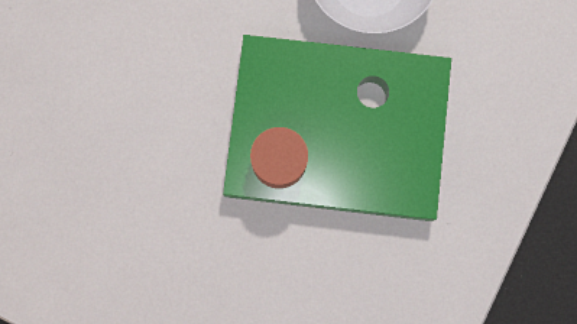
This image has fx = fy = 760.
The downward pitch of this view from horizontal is 82 degrees.
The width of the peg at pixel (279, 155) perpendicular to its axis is 4 cm.
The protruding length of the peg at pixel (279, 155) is 3 cm.
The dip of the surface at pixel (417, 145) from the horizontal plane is 0 degrees.
